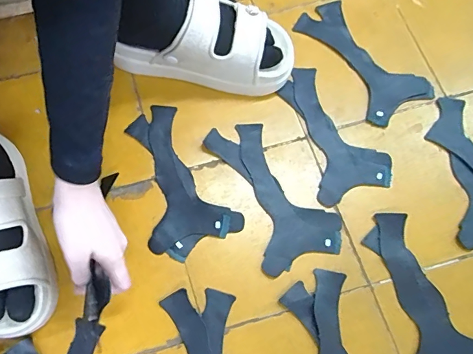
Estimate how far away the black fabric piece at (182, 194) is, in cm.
52.5
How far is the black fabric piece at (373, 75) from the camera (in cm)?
56.9
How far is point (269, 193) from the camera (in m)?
0.514
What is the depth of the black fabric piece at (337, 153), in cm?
54.0
